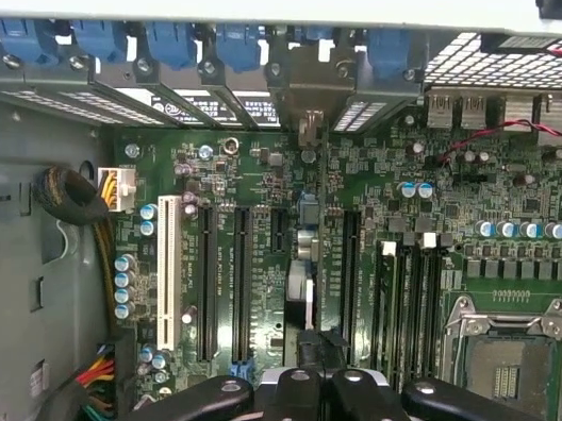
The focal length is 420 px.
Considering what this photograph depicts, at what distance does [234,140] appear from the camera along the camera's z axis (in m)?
0.238

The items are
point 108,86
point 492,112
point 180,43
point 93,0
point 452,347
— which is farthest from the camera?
point 452,347

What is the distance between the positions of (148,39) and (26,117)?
0.296ft

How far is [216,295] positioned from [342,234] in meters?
0.080

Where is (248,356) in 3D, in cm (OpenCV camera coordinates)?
(-1.9, 8.5, 24.4)

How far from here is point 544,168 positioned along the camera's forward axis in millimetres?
232

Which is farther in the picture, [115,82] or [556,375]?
[556,375]

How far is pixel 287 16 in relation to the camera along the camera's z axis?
8.7cm

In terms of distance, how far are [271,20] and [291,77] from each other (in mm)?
38

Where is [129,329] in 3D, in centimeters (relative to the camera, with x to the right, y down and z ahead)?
(-8.7, 6.8, 24.4)

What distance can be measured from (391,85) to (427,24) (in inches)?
1.61

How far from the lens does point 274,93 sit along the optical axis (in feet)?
0.458

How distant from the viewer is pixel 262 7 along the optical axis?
0.284ft

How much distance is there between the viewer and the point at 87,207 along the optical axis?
193 millimetres

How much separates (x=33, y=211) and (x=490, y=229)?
0.228 meters

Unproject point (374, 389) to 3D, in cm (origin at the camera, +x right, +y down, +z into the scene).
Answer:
(2.3, 4.4, 10.2)

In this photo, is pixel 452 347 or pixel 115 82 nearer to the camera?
pixel 115 82

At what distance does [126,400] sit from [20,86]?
175 mm

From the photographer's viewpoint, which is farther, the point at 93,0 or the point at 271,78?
the point at 271,78

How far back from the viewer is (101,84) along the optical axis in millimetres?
137

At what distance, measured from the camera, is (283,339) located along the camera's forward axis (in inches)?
9.59

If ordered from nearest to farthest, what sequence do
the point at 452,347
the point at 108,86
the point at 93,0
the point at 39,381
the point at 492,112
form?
the point at 93,0
the point at 108,86
the point at 39,381
the point at 492,112
the point at 452,347

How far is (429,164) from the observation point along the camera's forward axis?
0.765 ft
